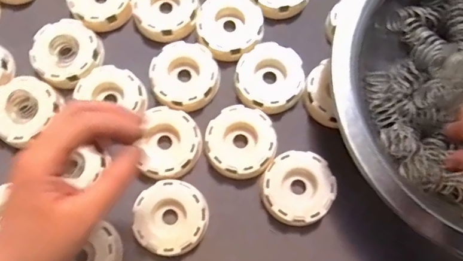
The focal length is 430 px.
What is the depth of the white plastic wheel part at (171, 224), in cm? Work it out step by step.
Edge pixels: (170, 179), (170, 256)
Physical span ≈ 7.1 cm
Apparent span = 256 - 179 = 77 px
Depth = focal length * physical span / apparent span = 430 * 7.1 / 77 = 39.6 cm
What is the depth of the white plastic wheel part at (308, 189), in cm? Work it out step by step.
Edge pixels: (261, 188), (337, 188)
Physical span ≈ 6.9 cm
Apparent span = 337 - 261 = 76 px
Depth = focal length * physical span / apparent span = 430 * 6.9 / 76 = 39.0 cm
